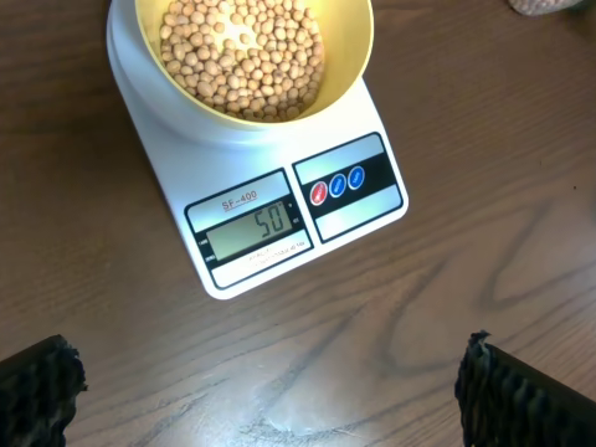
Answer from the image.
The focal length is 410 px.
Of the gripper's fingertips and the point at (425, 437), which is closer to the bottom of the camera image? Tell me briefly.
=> The point at (425, 437) is closer to the bottom edge than the gripper's fingertips.
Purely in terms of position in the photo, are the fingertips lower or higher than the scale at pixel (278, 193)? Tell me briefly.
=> In the photo, the fingertips appear lower than the scale at pixel (278, 193).
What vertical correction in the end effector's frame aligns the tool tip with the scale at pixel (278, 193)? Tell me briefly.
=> It's 0.9 in down.
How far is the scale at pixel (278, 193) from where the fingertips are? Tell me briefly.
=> Approximately 6.6 in.
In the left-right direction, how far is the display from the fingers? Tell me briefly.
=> 0.4 in left or so.
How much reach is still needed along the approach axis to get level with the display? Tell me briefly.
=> 6.0 in forward.
